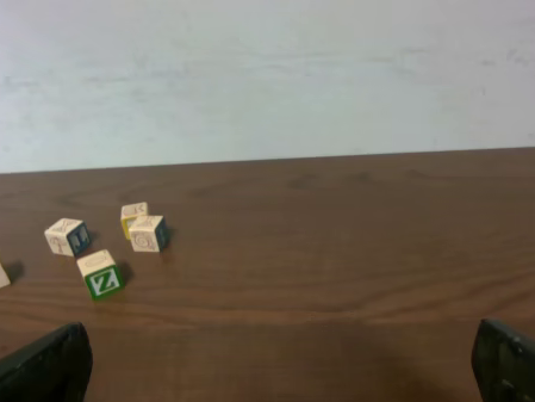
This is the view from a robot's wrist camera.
(1) How much lateral travel brings the tool tip in line with the green-edged block at column 104, row 280? (Unit: meters) No need to be exact.
Solution: left 0.16
(2) Tell me the along-axis distance from the gripper's tips to the green-edged block at column 104, row 280. (Unit: meters) No need to be exact.
Solution: 0.23
(3) Range to the pale yellow block at column 132, row 210? (Unit: meters) No need to be exact.
Solution: 0.44
(4) Which side would I find the pale yellow block at column 132, row 210 on relative to my fingers, left or right?
Solution: left
